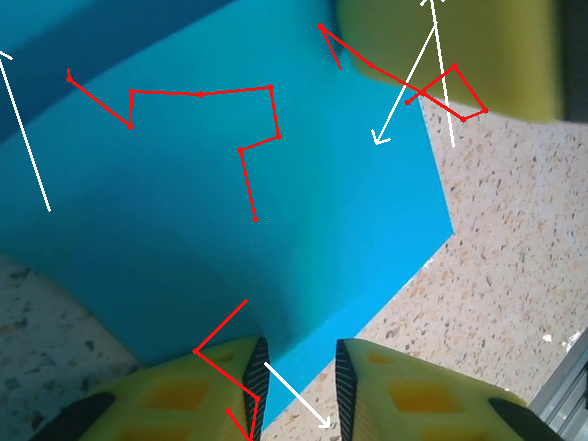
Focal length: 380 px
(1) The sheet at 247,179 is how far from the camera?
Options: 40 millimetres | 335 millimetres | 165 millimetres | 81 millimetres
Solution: 81 millimetres
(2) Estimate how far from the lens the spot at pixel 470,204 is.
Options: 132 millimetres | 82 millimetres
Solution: 132 millimetres
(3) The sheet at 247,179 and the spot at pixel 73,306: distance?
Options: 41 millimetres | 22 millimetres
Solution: 41 millimetres
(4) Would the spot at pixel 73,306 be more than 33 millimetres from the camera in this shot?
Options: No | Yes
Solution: Yes
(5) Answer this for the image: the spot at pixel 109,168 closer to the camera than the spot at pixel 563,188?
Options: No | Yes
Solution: Yes
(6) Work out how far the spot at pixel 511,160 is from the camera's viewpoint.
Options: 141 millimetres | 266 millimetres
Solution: 141 millimetres
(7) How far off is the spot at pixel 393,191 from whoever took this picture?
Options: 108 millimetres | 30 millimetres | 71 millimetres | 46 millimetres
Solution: 108 millimetres
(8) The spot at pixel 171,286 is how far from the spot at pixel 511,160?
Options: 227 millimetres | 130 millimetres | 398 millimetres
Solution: 130 millimetres
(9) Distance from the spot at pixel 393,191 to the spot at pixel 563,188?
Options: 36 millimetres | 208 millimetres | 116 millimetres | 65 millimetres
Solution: 116 millimetres
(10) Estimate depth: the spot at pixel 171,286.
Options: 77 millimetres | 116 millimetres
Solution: 77 millimetres
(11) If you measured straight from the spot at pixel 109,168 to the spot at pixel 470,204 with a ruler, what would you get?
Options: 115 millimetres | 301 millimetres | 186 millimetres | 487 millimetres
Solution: 115 millimetres
